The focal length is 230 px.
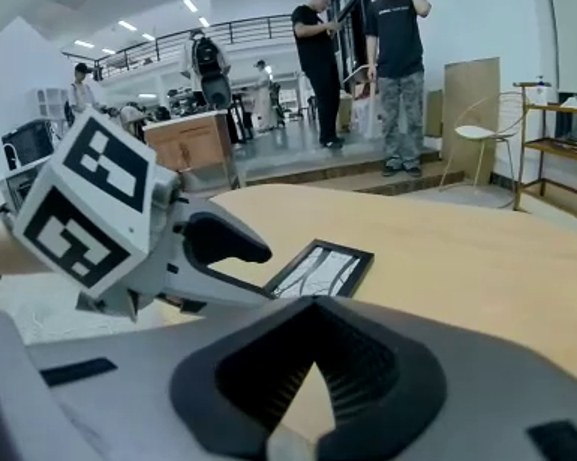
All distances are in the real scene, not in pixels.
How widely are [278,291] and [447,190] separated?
169.9 cm

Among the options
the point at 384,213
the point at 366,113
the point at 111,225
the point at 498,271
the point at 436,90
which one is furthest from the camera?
the point at 366,113

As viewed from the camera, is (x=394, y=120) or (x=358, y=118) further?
(x=358, y=118)

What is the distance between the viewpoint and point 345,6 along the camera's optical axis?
10.635 ft

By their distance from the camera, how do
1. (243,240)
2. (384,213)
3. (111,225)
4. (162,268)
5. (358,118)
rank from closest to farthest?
(111,225)
(162,268)
(243,240)
(384,213)
(358,118)

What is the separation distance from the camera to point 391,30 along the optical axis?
1093 millimetres

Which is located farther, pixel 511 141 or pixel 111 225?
pixel 511 141

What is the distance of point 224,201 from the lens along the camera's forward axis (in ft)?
2.284

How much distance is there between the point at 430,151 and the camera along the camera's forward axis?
5.838ft

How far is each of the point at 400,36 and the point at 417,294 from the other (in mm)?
1727

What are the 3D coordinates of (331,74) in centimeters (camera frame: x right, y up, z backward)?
(38.3, 143.4, -174.8)

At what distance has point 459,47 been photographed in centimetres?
118.6

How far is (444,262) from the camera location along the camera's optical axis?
0.319m

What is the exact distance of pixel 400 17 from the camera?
1.014 m

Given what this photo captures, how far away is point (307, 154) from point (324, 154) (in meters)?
0.158

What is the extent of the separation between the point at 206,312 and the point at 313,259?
217 mm

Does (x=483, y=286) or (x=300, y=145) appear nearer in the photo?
(x=483, y=286)

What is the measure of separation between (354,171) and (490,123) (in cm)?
118.0

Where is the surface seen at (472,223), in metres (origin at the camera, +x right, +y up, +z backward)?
(0.369, -0.001, -0.377)

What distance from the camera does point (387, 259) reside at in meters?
0.358

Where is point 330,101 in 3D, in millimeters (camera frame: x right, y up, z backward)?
(384, 1213, -1882)

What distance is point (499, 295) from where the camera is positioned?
0.234m

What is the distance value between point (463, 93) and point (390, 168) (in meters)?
0.949
